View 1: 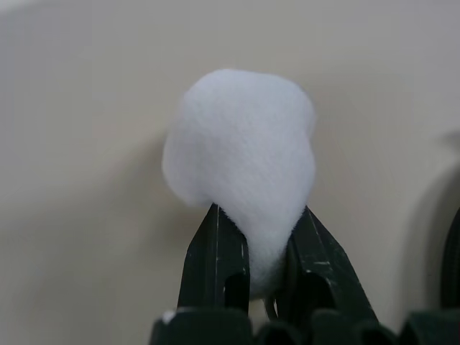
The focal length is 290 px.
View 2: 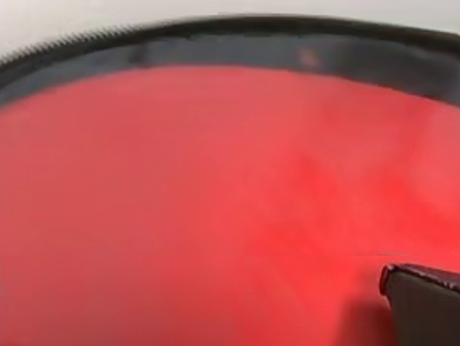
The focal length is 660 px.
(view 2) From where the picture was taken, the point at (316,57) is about 155 mm away.
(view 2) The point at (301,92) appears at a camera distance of 145 mm.
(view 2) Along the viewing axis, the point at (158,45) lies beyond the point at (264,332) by 52 mm.
